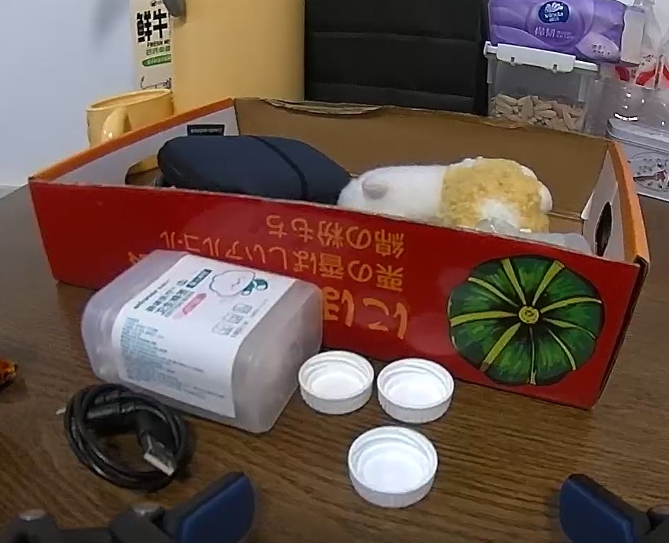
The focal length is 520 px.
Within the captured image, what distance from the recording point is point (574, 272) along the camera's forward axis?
0.170 metres

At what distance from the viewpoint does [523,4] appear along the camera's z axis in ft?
1.437

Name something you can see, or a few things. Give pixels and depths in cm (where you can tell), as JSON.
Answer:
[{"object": "clear plastic container", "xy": [201, 337]}, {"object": "dark blue pouch", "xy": [254, 168], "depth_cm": 29.2}, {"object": "coiled black USB cable", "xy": [127, 436]}]

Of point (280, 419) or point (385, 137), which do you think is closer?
point (280, 419)

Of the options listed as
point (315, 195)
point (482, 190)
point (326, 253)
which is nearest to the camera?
point (326, 253)

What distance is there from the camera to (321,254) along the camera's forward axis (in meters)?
0.212

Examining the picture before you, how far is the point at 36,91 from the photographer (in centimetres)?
95.9

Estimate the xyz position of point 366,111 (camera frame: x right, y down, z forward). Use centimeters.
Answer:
(2.3, -13.1, 41.2)

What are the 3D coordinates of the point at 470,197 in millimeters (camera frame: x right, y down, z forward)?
(67, -38, 253)

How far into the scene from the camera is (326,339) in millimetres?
233

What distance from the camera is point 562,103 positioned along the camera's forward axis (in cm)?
46.1

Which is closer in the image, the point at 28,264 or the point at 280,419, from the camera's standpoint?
the point at 280,419

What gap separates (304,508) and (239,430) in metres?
0.046

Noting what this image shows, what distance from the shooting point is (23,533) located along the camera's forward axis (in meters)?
0.072

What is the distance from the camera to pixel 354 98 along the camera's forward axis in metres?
0.579

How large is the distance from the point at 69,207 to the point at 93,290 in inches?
2.19

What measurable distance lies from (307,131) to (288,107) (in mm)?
27

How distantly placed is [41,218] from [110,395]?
160mm
